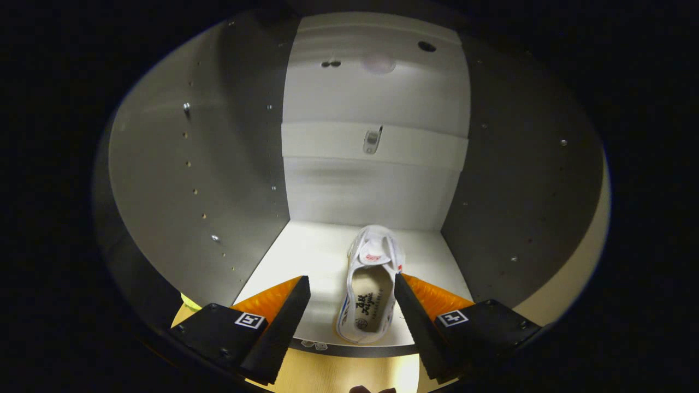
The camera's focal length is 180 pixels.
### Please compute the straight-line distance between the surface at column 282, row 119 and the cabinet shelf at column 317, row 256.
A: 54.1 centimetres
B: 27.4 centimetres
B: 27.4 centimetres

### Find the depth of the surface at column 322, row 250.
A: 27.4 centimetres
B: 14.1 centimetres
A: 27.4 centimetres

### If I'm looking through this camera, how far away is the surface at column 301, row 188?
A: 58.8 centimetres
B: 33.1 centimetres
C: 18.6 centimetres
B: 33.1 centimetres

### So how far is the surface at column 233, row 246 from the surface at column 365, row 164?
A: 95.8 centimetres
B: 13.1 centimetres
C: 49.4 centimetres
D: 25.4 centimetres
D: 25.4 centimetres

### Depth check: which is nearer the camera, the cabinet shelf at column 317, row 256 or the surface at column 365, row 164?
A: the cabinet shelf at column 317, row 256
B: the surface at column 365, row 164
A: the cabinet shelf at column 317, row 256

